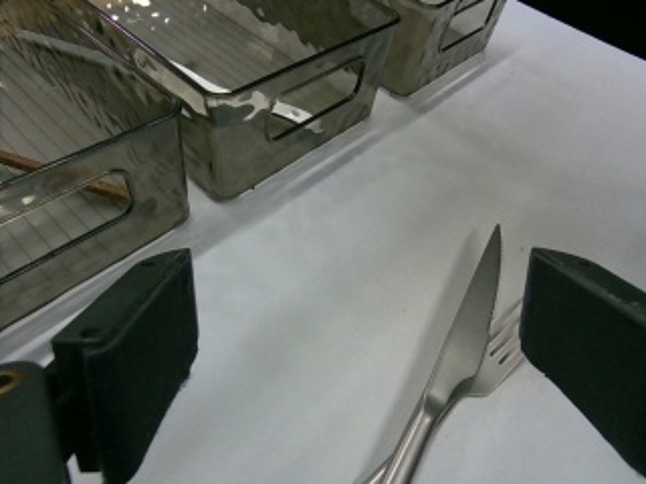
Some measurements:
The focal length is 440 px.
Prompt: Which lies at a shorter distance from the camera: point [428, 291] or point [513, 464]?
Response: Point [513, 464]

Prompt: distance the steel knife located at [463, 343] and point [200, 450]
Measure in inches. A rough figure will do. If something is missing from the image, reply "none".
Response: ~5 in

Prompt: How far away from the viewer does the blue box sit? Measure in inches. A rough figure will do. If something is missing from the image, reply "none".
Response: none

